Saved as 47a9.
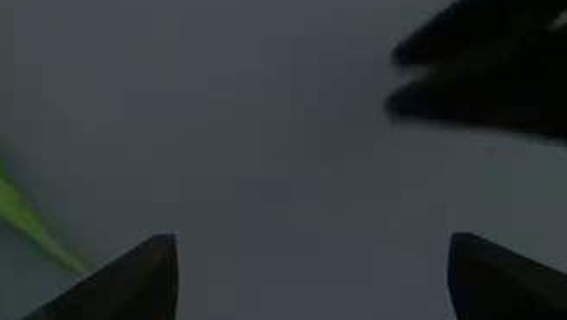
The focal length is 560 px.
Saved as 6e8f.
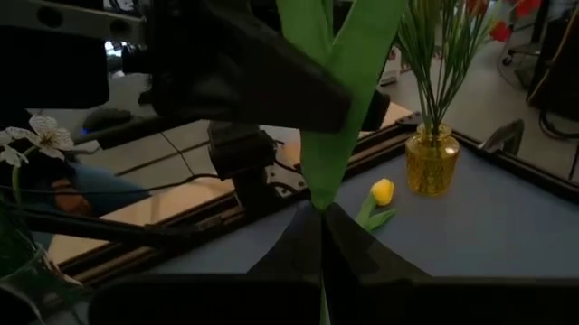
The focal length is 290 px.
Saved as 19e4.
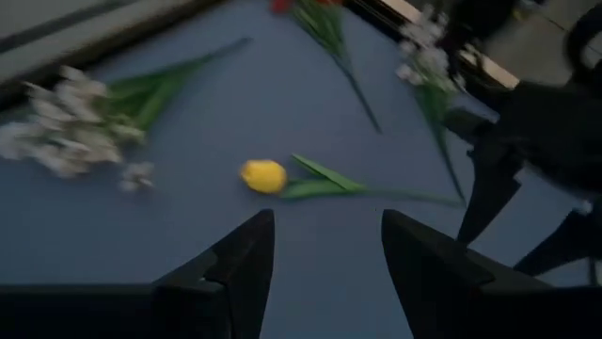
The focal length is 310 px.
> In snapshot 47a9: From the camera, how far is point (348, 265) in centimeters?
33.5 centimeters
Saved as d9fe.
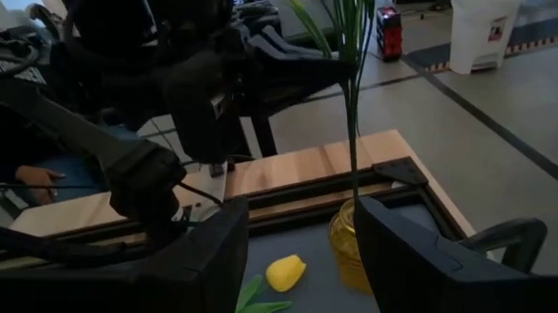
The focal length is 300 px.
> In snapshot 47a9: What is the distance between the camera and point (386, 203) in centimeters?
35.0 centimeters
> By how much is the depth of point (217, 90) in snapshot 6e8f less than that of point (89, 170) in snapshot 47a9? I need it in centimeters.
19.2 centimeters
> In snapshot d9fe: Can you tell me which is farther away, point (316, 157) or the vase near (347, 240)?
Point (316, 157)
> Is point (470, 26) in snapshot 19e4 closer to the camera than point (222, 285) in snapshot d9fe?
No
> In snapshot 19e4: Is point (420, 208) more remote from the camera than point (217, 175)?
Yes
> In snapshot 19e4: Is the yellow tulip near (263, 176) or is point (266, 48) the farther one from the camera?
Point (266, 48)
